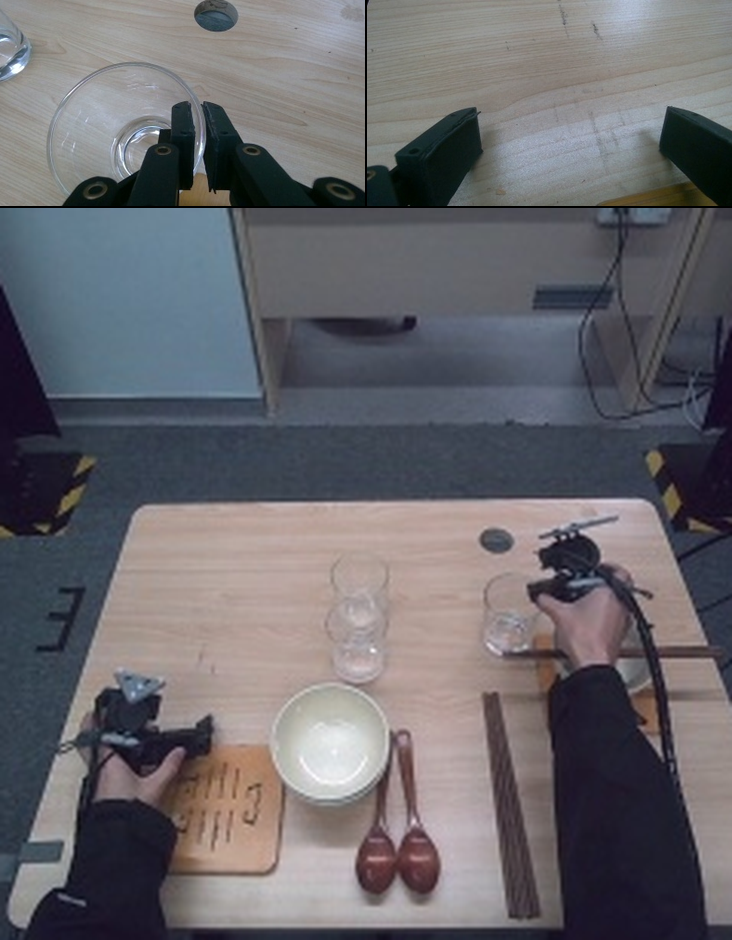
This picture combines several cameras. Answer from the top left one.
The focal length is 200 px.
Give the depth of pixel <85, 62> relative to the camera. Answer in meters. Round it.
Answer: Somewhere near 0.21 meters.
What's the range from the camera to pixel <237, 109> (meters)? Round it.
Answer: About 0.19 meters from the camera.
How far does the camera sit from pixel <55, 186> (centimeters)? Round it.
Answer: Pixel <55, 186> sits about 16 centimeters away.
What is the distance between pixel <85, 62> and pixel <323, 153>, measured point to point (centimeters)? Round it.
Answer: Somewhere around 24 centimeters.
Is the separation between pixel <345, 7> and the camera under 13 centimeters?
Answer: no
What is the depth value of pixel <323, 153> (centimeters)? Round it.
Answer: Roughly 17 centimeters.
